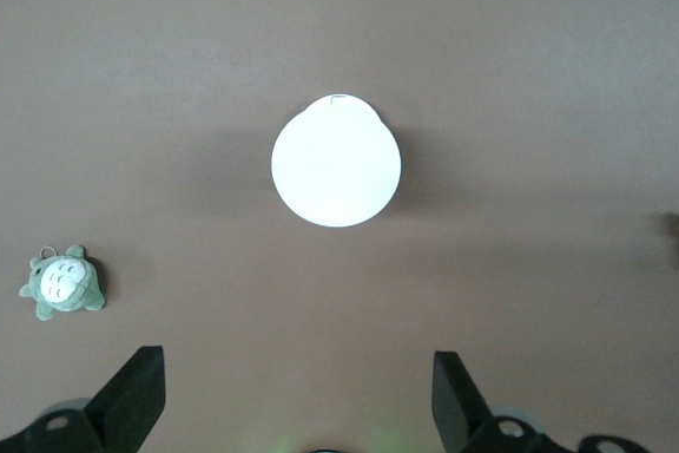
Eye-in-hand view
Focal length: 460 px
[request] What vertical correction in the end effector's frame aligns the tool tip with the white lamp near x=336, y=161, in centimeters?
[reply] up by 7.9 cm
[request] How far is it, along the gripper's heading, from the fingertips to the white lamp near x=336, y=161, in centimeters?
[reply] ~25.6 cm
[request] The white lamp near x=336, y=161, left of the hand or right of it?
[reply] right
